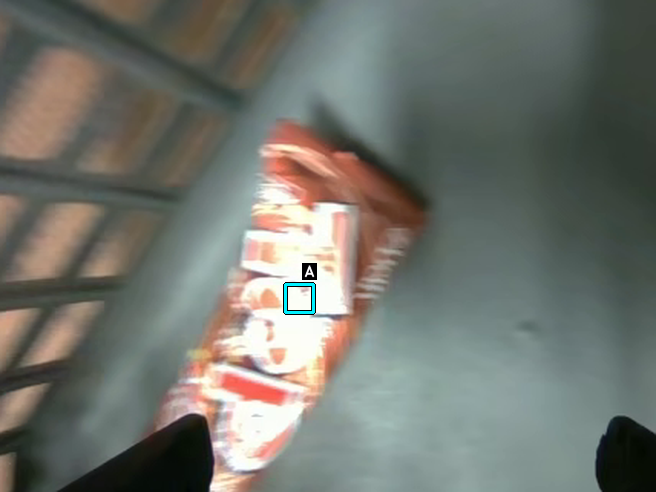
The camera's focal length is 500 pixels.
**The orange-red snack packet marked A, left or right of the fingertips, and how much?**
Centering the tool tip on the orange-red snack packet marked A calls for a sideways translation of 30 mm to the left.

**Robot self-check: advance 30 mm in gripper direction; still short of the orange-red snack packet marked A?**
Yes.

